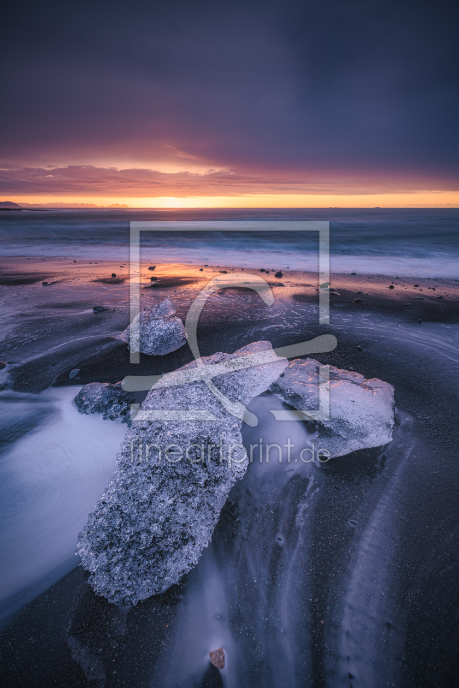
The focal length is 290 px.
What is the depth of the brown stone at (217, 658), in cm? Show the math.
Edges: (219, 647), (219, 669)
True size ≈ 13.7 cm
Apparent size = 669 - 647 = 22 px
Distance = focal length · true size / apparent size = 290 · 13.7 / 22 = 180.6 cm
